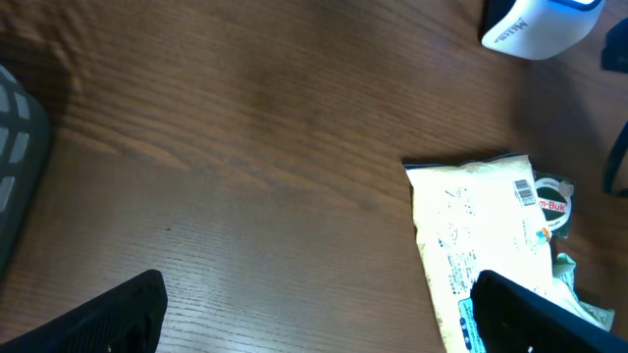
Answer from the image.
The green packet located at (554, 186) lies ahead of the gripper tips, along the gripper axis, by 22 centimeters.
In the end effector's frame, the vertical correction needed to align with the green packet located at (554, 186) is 8 centimeters down.
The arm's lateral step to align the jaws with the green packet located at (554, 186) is 25 centimeters to the right.
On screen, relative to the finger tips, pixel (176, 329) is lower.
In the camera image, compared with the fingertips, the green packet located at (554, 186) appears higher.
